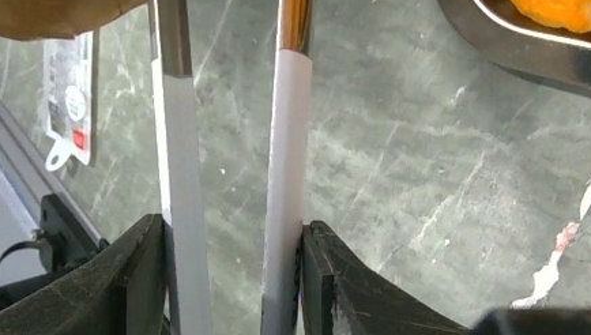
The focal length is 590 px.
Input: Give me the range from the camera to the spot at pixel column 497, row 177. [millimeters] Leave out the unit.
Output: 186
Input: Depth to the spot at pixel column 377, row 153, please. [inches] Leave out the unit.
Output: 8.6
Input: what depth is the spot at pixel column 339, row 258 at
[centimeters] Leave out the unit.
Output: 11.3
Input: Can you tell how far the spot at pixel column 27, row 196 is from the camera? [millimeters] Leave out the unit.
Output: 498
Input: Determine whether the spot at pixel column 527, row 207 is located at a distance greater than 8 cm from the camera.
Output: yes
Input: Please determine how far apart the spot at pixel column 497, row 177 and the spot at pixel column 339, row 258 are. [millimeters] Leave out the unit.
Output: 92
